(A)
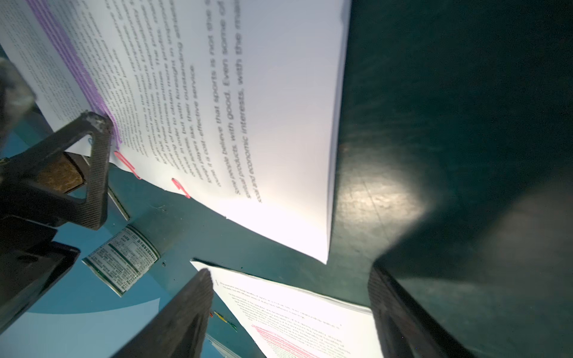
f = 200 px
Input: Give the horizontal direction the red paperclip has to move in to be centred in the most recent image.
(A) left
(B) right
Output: (B)
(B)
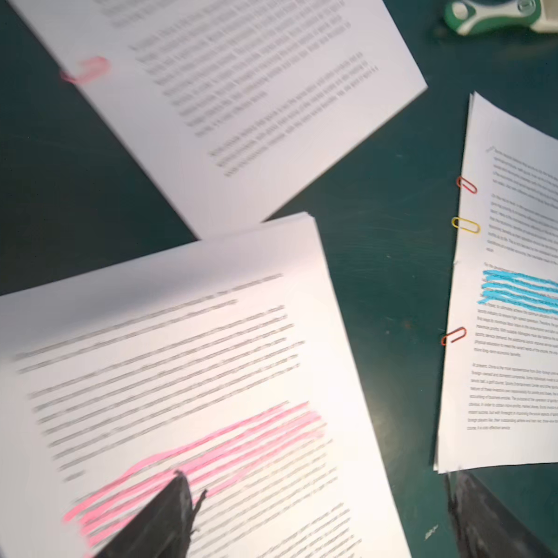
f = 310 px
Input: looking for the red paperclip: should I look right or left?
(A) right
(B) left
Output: (B)
